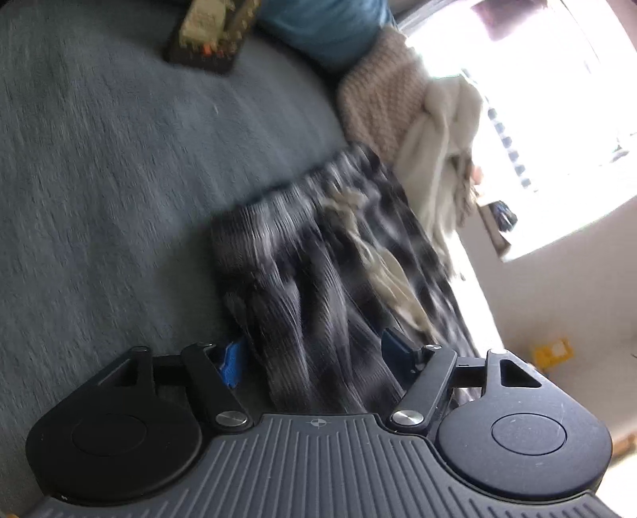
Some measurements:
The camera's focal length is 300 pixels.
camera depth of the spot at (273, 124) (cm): 23.9
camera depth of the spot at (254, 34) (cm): 28.1
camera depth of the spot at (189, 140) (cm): 15.5
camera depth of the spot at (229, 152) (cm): 18.2
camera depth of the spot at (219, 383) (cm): 7.4
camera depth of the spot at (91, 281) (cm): 8.8
